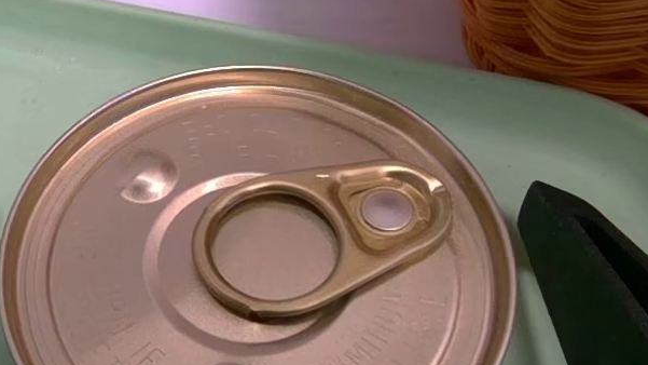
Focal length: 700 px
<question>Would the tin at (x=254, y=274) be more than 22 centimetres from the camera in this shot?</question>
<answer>No.</answer>
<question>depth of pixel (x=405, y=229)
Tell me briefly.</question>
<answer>Along the camera's viewing axis, pixel (x=405, y=229) is 10.3 centimetres out.</answer>
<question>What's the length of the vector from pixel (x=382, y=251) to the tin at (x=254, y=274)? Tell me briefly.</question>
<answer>The real-world distance between pixel (x=382, y=251) and the tin at (x=254, y=274) is approximately 1.8 centimetres.</answer>
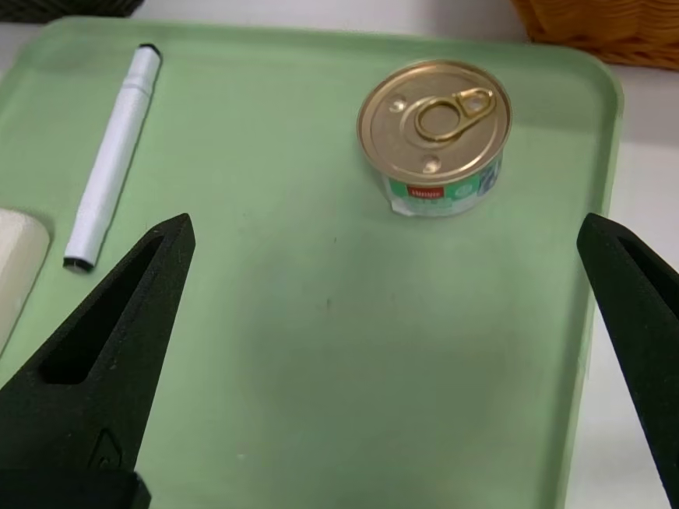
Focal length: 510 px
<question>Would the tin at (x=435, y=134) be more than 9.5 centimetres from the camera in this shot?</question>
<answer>Yes.</answer>
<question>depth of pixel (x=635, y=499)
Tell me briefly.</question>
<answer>Along the camera's viewing axis, pixel (x=635, y=499) is 18.1 centimetres out.</answer>
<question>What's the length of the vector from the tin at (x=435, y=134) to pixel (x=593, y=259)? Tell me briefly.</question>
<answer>The real-world distance between the tin at (x=435, y=134) and pixel (x=593, y=259) is approximately 12.4 centimetres.</answer>
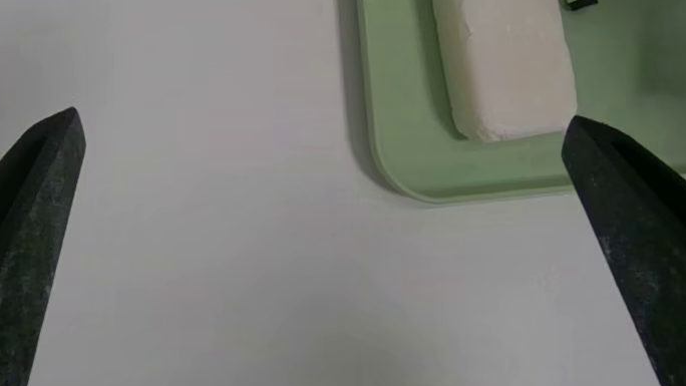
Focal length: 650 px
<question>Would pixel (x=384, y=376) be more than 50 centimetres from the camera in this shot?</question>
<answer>No.</answer>
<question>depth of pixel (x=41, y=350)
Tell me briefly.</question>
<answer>Along the camera's viewing axis, pixel (x=41, y=350) is 26.5 centimetres out.</answer>
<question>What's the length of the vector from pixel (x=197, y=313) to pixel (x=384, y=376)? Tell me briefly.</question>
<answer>The real-world distance between pixel (x=197, y=313) and pixel (x=384, y=376) is approximately 9.7 centimetres.</answer>
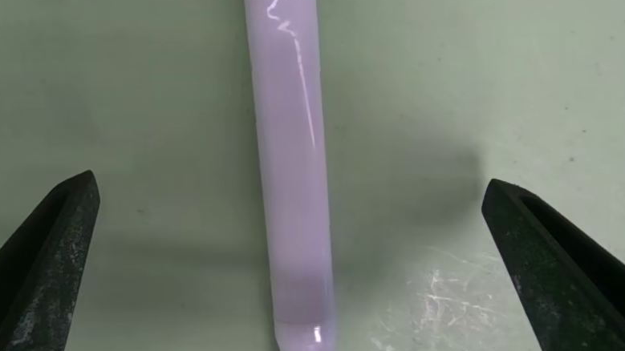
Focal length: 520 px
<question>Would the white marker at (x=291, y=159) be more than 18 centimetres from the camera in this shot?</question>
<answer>No.</answer>
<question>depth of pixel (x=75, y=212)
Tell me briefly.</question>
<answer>Along the camera's viewing axis, pixel (x=75, y=212) is 10.1 centimetres out.</answer>
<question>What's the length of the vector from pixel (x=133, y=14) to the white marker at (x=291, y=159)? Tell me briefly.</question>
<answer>The real-world distance between pixel (x=133, y=14) and the white marker at (x=291, y=159) is approximately 5.4 centimetres.</answer>
